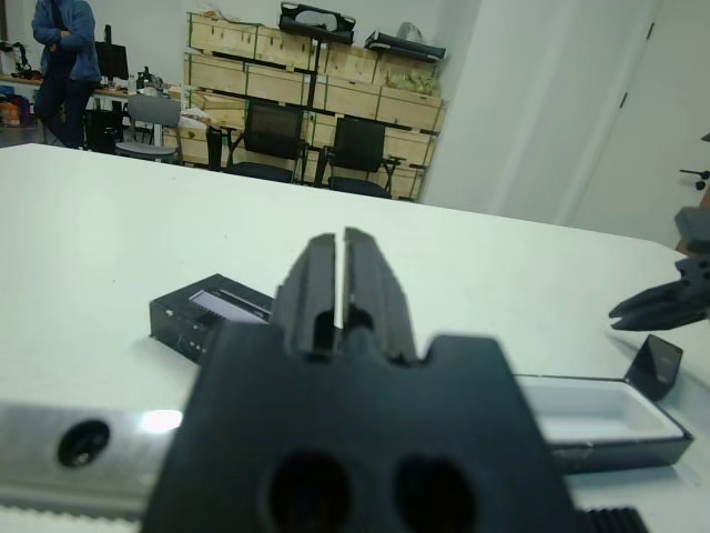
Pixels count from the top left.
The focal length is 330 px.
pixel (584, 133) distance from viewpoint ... 8.4 feet
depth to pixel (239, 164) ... 7.6 feet
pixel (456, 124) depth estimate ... 8.4 feet
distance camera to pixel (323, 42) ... 8.3 feet
